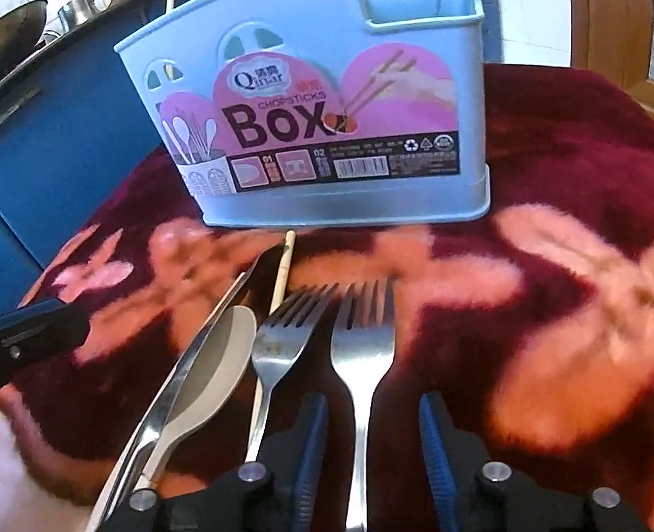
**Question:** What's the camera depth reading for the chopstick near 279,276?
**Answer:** About 17.4 cm.

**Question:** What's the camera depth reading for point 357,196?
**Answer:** About 19.4 cm.

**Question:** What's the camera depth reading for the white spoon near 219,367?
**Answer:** About 13.8 cm.

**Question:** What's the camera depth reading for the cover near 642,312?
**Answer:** About 11.2 cm.

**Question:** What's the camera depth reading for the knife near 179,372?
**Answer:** About 14.0 cm.

